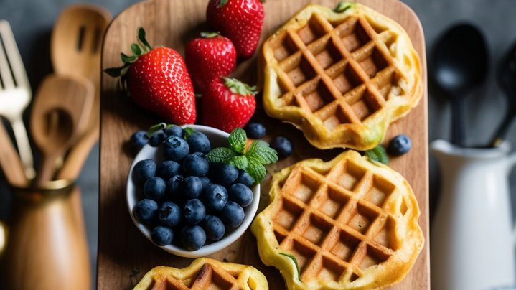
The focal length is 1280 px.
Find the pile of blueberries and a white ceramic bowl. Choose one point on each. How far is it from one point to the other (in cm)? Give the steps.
Pile of blueberries: pixel (188, 192), depth ≈ 85.0 cm
White ceramic bowl: pixel (207, 246), depth ≈ 86.4 cm
Difference in the image plane ≈ 3.8 cm
Depth difference = 86.4 - 85.0 = 1.4 cm
Straight-line distance = √(difference in the image plane² + depth difference²) = √(3.8² + 1.4²) = 4.0 cm
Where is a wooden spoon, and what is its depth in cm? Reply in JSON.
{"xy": [59, 118], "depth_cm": 122.1}
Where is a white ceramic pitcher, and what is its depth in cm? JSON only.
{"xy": [476, 221], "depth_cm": 124.2}
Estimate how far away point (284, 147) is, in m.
0.89
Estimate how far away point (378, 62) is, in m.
0.90
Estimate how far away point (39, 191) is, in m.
1.18
